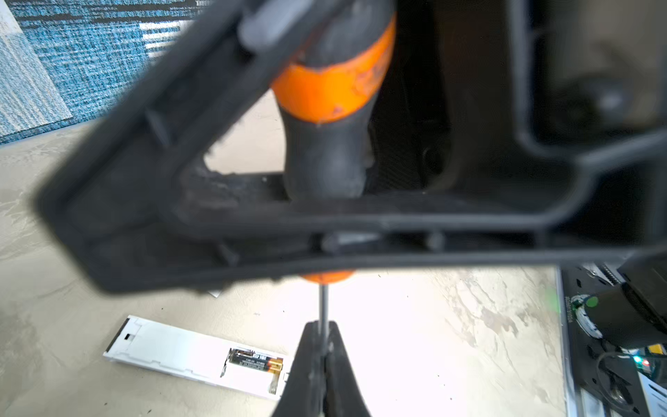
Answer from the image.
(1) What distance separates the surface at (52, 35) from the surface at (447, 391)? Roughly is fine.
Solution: It's about 0.64 meters.
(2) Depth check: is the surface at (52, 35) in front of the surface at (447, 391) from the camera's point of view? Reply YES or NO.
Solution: NO.
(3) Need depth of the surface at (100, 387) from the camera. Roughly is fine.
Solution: About 0.19 meters.
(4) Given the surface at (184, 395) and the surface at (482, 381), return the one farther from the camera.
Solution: The surface at (482, 381) is further.
